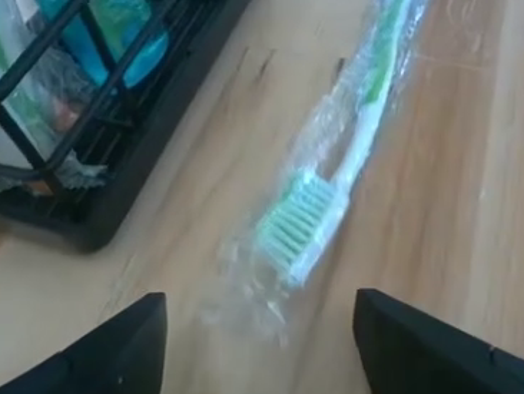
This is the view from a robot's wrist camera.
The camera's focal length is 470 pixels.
Please say distance from gripper finger tip until the toothbrush at (297, 229). (Unit: centimeters) Answer in JSON.
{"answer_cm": 1.9}

Report the small blue bottle's offset above or below the gripper's aim line in the tool frame. (Unit: centimeters) Answer in JSON. Count down as positive.
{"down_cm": -6.7}

Along the gripper's forward direction, how far do the fingertips have left to the small blue bottle, in centimeters? Answer in JSON.
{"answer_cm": 5.5}

How far sideways must you move the gripper to be aligned with the small blue bottle, in centimeters? Answer in JSON. Count right as positive.
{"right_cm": -4.1}

